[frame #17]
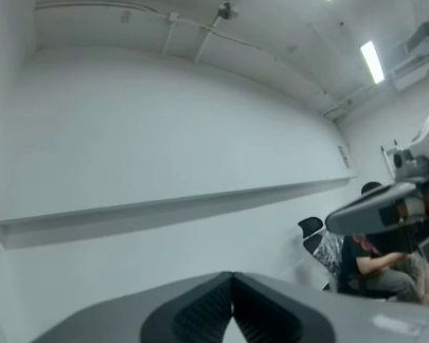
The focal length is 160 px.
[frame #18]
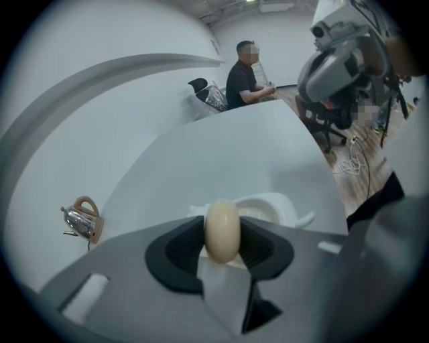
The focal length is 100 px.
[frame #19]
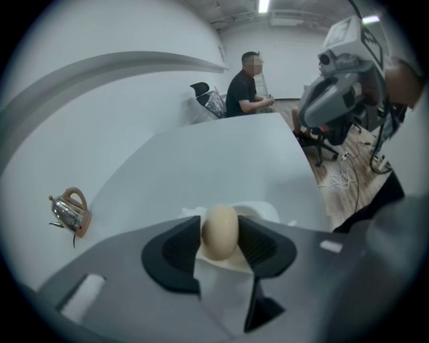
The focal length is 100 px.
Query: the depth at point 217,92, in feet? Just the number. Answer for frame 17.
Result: 5.1
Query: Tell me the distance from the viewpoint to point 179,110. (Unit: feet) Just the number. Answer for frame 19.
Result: 3.6
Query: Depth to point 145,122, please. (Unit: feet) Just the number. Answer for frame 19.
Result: 2.3
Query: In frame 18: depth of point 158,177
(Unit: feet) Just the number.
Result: 1.1
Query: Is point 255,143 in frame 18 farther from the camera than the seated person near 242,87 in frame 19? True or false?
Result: False
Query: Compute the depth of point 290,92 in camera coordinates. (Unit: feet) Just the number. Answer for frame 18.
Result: 8.2
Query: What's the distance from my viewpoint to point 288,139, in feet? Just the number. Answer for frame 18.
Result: 0.7
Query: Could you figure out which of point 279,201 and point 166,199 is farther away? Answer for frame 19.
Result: point 166,199
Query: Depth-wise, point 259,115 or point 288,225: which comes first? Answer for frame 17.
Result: point 288,225
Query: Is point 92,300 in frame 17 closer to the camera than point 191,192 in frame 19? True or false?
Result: False
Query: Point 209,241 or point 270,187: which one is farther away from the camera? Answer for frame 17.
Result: point 270,187
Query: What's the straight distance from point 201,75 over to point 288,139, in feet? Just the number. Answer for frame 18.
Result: 7.0
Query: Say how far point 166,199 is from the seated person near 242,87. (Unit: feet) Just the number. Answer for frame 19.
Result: 3.4
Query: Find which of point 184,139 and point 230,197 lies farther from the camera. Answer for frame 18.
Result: point 184,139
